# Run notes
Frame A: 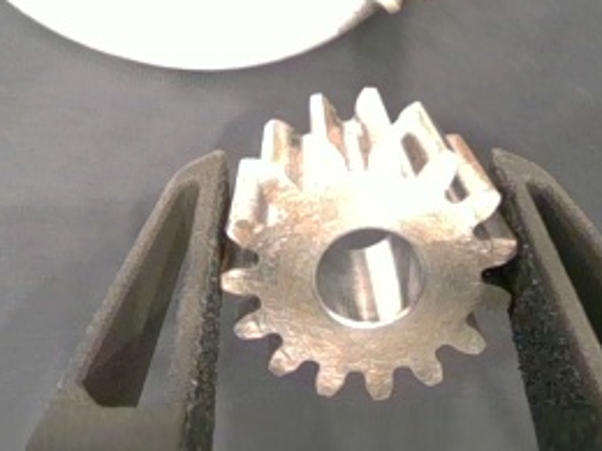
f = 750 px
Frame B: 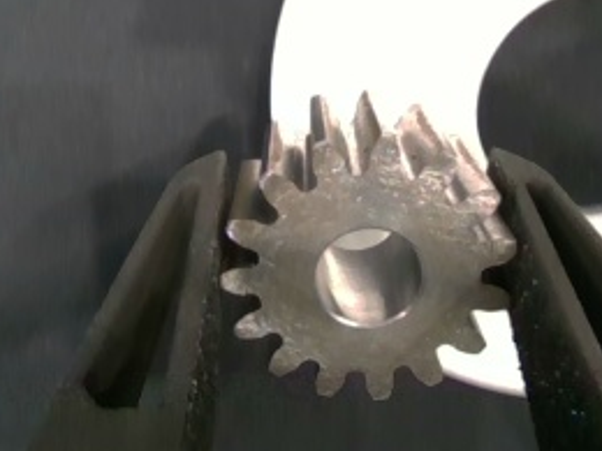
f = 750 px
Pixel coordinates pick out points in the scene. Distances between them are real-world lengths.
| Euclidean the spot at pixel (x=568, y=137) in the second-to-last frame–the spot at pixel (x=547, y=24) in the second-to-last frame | 3 cm |
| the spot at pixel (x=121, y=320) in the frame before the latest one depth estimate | 9 cm |
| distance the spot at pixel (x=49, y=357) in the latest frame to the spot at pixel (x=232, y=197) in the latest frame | 10 cm |
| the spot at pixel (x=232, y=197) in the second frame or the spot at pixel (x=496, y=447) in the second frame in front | the spot at pixel (x=232, y=197) in the second frame |
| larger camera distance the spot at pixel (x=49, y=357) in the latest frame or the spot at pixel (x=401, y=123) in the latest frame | the spot at pixel (x=49, y=357) in the latest frame |
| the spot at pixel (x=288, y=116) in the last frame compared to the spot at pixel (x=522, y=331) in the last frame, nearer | the spot at pixel (x=522, y=331) in the last frame |
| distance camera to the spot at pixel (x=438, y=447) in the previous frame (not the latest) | 22 cm |
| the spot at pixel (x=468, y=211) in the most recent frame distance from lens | 10 cm |
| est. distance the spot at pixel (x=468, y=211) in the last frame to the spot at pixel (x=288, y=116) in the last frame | 7 cm |
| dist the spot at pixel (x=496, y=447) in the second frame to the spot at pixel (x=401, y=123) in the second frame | 11 cm |
